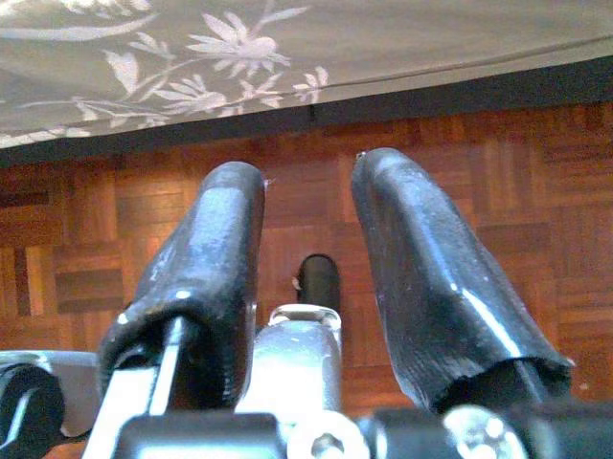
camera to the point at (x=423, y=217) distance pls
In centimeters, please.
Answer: 6.5 cm
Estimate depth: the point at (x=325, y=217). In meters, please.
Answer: 0.690 m
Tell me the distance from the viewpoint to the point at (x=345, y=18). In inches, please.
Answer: 13.3 in
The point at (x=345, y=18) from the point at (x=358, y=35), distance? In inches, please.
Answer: 1.0 in
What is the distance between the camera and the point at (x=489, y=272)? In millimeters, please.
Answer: 62 mm
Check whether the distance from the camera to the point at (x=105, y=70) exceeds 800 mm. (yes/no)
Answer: No
